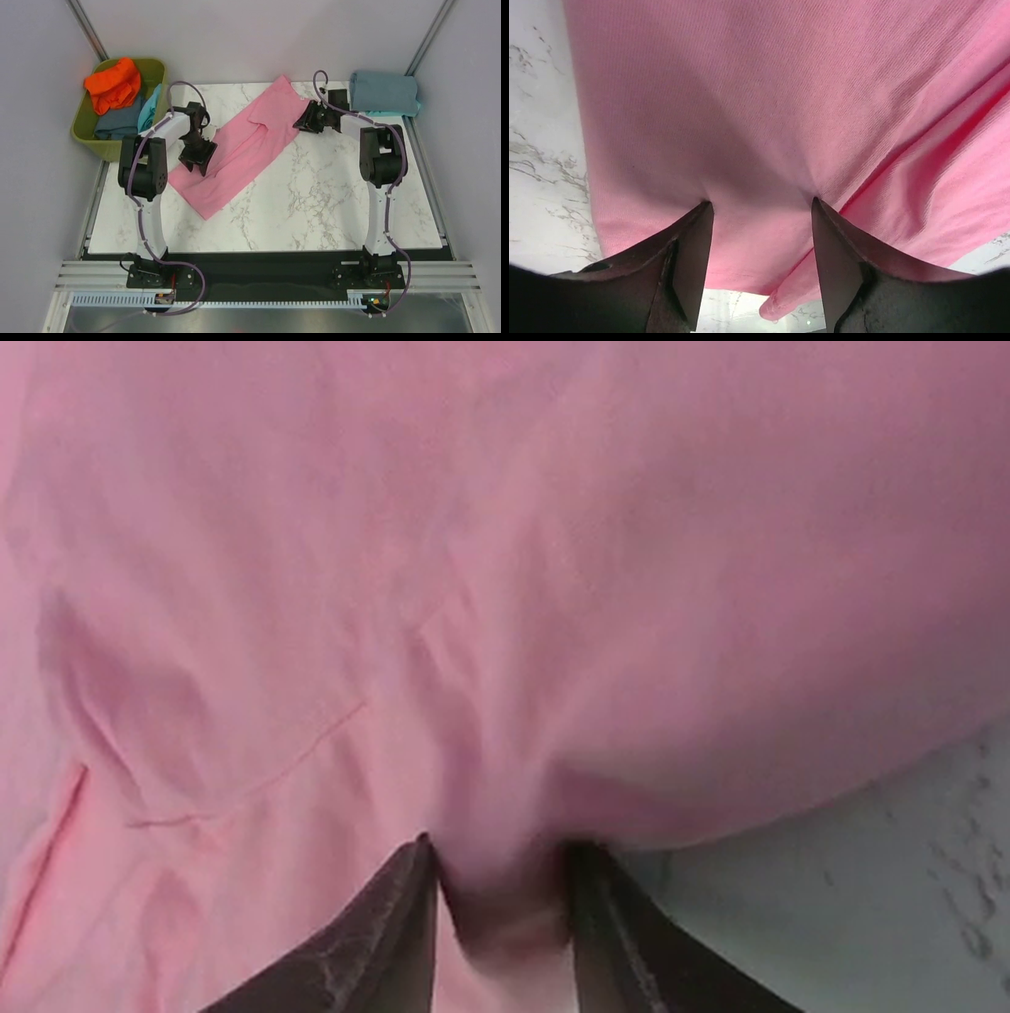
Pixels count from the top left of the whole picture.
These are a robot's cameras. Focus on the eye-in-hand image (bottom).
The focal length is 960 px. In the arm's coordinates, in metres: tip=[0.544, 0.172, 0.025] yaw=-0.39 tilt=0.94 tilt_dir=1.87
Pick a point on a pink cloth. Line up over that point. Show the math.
Pink cloth: pixel (546, 461)
Spot straight below the gripper: (508, 863)
Error right in the image ≈ 0.006 m
Error up in the image ≈ 0.061 m
Image right, in the arm's axes = (cos(yaw), sin(yaw)) = (cos(-0.39), sin(-0.39)) = (0.925, -0.380)
Image up, in the arm's axes = (-sin(yaw), cos(yaw)) = (0.380, 0.925)
Move = error right × image right + error up × image up = 0.006 × (0.925, -0.380) + 0.061 × (0.380, 0.925) = (0.029, 0.054) m
New position = tip + move = (0.544, 0.172) + (0.029, 0.054) = (0.573, 0.226) m
Distance to move = √(0.029² + 0.054²) = 0.061 m
Lined up to begin with (within 0.02 m)? 0.061 ≥ 0.02, so no
